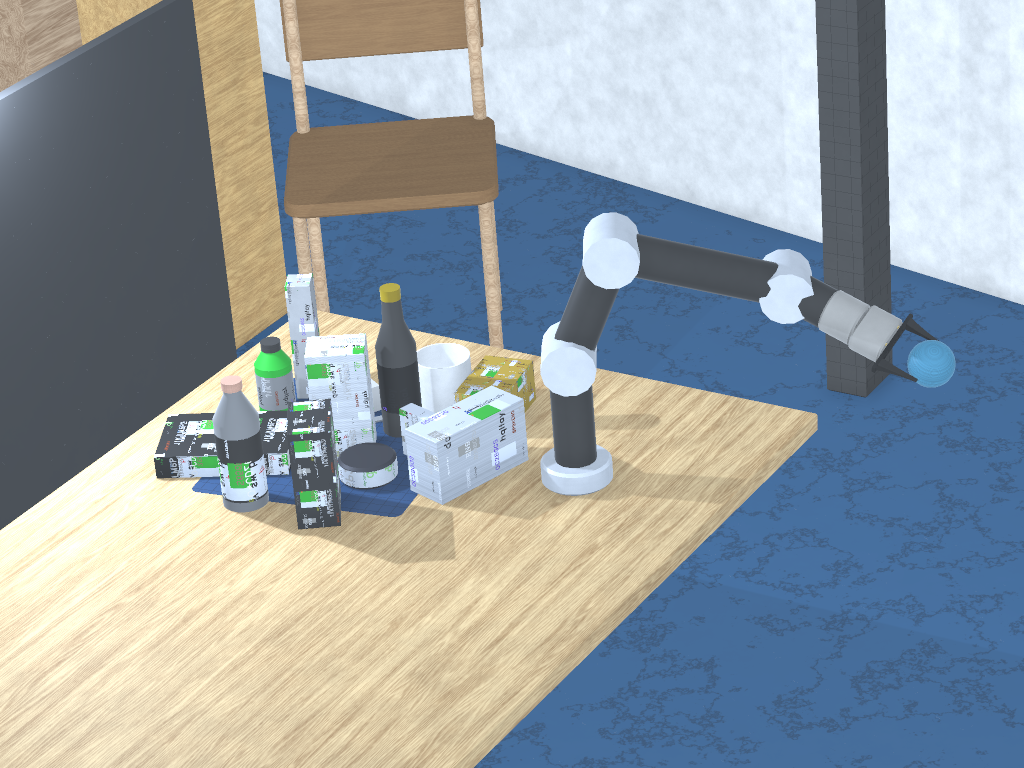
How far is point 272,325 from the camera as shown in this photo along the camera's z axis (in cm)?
711.8

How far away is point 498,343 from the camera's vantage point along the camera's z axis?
22.004 feet

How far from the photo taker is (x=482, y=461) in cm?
458.0

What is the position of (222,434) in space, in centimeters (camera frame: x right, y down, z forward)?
(-40.7, 7.1, 452.0)

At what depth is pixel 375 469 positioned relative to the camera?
15.057 ft

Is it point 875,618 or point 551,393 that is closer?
point 551,393

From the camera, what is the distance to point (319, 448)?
4458 millimetres

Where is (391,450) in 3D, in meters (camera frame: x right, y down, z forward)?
(-0.173, 0.096, 4.630)

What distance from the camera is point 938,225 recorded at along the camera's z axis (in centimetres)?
702.4

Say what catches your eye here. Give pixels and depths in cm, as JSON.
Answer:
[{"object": "bottle", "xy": [274, 376], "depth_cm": 478.5}]

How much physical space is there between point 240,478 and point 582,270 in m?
0.574

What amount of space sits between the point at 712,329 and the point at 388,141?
2.656ft

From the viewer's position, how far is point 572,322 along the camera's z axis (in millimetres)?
4446

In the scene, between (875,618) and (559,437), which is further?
(875,618)

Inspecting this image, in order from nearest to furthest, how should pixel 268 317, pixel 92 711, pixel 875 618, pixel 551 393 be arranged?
pixel 92 711
pixel 551 393
pixel 875 618
pixel 268 317

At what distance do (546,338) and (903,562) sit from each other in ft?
5.611

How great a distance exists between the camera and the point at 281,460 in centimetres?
465.2

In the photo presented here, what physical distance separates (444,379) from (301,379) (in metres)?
0.240
